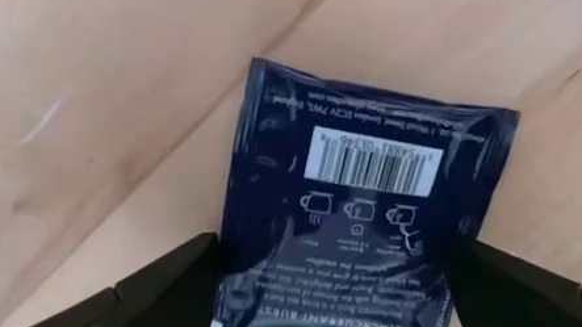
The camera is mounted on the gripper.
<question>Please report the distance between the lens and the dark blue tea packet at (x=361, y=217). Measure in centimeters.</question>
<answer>The depth of the dark blue tea packet at (x=361, y=217) is 9.5 centimeters.</answer>
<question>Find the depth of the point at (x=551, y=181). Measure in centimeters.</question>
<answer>The point at (x=551, y=181) appears at a camera distance of 10.5 centimeters.</answer>
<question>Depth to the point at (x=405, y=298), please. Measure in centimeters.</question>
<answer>The depth of the point at (x=405, y=298) is 10.1 centimeters.</answer>
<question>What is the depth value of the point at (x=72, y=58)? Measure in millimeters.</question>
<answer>From the lens, the point at (x=72, y=58) is about 101 millimeters away.</answer>
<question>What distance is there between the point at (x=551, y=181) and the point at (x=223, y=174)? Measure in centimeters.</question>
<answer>The vector from the point at (x=551, y=181) to the point at (x=223, y=174) has a length of 8.2 centimeters.</answer>
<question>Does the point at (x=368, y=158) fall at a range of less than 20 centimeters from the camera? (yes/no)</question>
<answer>Yes.</answer>
